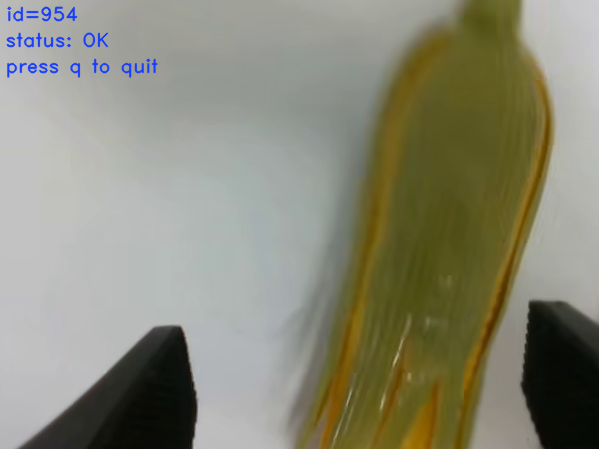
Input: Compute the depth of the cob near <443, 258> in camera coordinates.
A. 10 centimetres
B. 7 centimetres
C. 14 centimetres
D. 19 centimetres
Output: D. 19 centimetres
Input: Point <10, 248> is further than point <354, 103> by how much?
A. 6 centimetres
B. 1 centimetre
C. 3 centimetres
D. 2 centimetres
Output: C. 3 centimetres
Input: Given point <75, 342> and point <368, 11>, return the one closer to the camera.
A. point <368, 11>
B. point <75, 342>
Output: A. point <368, 11>
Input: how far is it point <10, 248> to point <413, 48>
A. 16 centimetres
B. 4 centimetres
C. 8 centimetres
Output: A. 16 centimetres
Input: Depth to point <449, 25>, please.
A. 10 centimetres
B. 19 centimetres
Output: B. 19 centimetres
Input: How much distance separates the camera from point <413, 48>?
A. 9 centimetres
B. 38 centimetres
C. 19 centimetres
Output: C. 19 centimetres
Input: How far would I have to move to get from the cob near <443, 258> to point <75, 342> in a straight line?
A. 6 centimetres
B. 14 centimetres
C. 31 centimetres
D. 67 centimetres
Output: B. 14 centimetres
